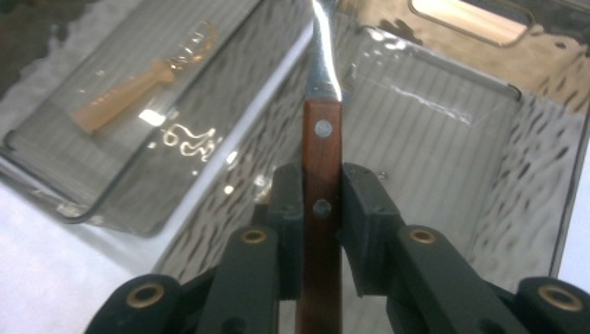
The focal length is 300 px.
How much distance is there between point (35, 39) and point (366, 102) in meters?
0.253

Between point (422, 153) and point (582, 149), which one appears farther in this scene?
point (422, 153)

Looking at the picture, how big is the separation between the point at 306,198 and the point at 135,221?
5.33 inches

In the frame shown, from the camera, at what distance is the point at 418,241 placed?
0.214 feet

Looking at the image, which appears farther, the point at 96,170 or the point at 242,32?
the point at 96,170

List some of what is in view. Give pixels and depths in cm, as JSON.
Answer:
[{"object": "utensil", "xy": [320, 149], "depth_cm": 8.6}]

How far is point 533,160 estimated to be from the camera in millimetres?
191

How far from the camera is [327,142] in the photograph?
86 mm

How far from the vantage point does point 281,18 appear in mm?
222

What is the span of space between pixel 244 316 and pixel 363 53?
25.9cm

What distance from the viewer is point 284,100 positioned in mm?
176

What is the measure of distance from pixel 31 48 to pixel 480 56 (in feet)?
1.134

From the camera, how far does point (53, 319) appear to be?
19.4cm

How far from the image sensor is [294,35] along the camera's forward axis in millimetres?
258

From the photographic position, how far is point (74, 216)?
0.139 m

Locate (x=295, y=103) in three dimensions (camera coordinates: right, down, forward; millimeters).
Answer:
(1, -42, 199)

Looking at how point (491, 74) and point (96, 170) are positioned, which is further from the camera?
point (491, 74)

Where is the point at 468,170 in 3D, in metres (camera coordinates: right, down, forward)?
(0.131, 0.003, 0.228)
